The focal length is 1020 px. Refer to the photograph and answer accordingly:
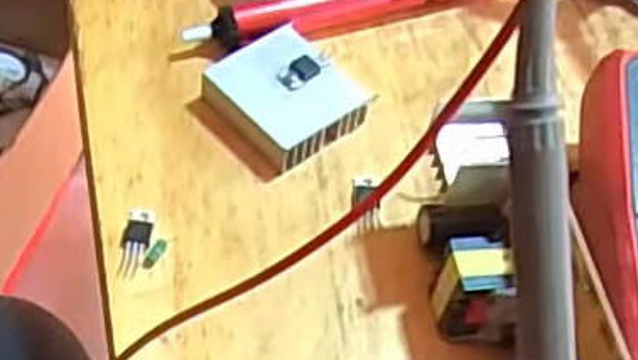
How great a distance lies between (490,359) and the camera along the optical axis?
1.196ft

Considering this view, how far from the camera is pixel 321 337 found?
1.206 feet

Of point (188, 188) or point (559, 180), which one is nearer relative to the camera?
point (559, 180)

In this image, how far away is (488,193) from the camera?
362mm

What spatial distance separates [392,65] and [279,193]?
88 millimetres

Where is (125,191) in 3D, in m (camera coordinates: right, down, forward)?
(-0.076, 0.005, 0.398)

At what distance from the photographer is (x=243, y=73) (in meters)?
0.42

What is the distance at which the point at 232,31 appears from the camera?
0.44m

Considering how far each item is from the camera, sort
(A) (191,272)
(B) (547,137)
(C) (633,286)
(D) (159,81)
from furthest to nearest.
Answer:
(D) (159,81), (A) (191,272), (C) (633,286), (B) (547,137)

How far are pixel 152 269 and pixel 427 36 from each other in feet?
0.57

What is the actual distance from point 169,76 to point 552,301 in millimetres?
274

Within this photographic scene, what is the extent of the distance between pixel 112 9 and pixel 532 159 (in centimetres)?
30.9

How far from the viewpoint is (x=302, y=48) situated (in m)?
0.43

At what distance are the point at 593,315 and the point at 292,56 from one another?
0.17 meters

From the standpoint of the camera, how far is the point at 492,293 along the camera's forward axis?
1.145 ft

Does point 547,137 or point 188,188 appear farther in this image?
point 188,188

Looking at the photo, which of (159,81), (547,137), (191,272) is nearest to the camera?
(547,137)

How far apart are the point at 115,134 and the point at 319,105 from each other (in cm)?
8.5

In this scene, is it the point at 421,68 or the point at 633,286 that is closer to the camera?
the point at 633,286

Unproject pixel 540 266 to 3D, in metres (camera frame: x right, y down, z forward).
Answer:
(0.042, 0.016, 0.192)

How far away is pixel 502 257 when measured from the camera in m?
0.36

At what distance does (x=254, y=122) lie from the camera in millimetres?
409

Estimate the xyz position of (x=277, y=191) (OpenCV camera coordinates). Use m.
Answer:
(-0.017, 0.005, 0.405)
